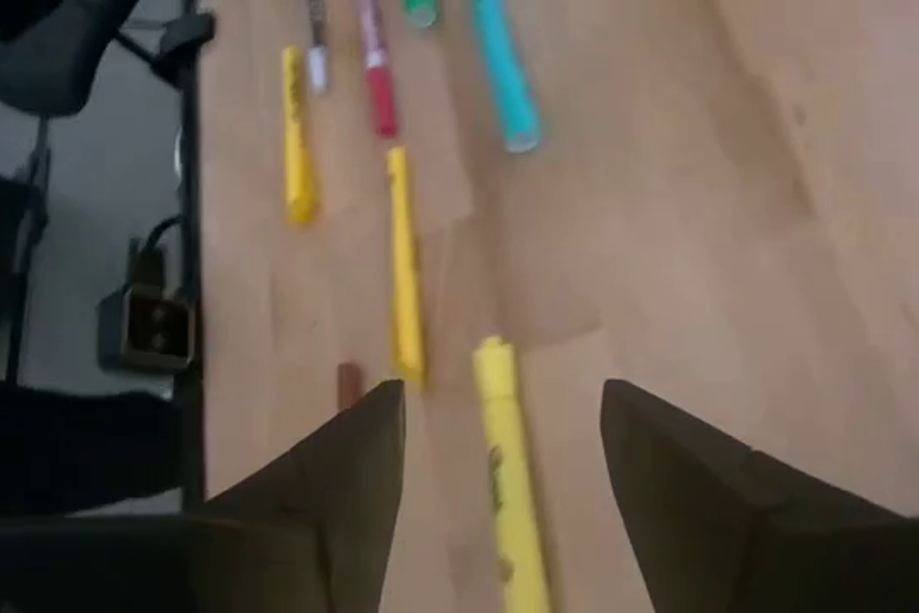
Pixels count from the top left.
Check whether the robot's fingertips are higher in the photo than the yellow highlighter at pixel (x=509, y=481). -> yes
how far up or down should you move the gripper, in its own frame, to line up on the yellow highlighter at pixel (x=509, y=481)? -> down: 91 mm
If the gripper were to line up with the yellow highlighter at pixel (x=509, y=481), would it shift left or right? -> right
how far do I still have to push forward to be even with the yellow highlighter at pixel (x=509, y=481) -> 93 mm
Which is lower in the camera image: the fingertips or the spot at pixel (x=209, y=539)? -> the spot at pixel (x=209, y=539)
